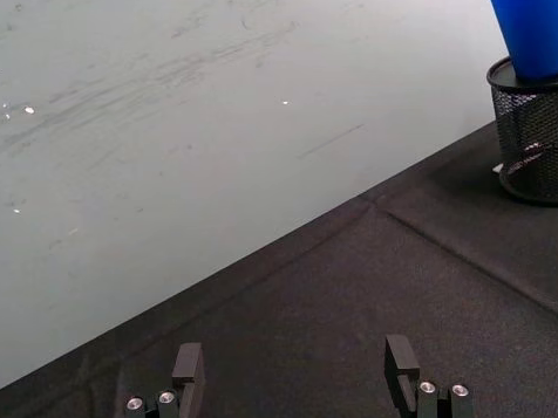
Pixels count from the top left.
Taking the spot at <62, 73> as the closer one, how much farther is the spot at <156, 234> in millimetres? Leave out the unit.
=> 127
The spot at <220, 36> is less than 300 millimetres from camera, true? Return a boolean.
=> false
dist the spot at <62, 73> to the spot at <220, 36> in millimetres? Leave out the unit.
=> 213
